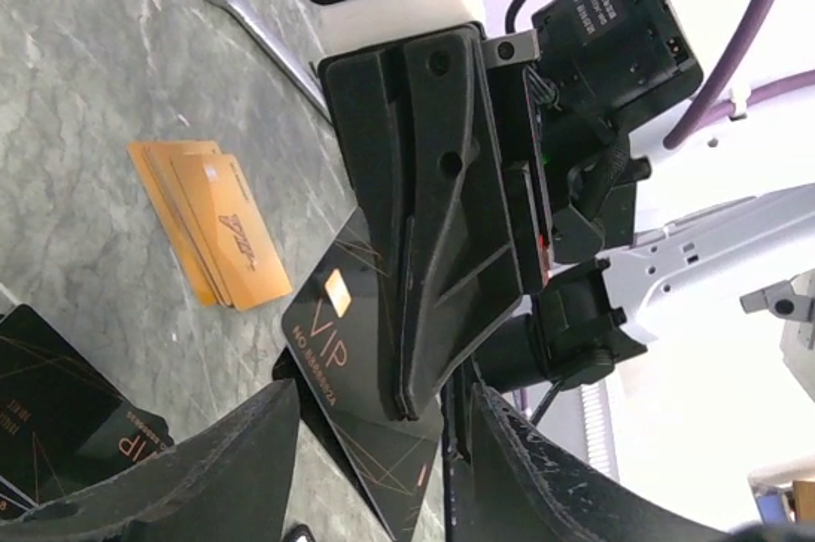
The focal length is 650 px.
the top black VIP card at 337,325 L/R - left
